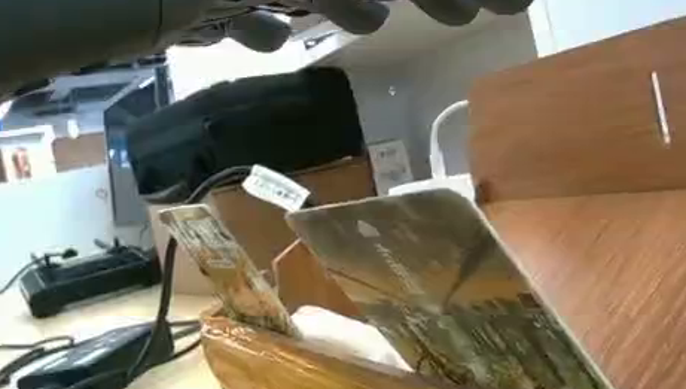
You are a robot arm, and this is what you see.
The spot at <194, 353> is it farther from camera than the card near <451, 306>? yes
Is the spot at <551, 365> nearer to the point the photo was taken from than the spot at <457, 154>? yes
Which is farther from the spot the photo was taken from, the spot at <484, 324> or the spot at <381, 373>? the spot at <381, 373>
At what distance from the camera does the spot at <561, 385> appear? approx. 100 mm
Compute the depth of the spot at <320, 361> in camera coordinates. approx. 164 mm
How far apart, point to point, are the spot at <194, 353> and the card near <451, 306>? approx. 397 mm
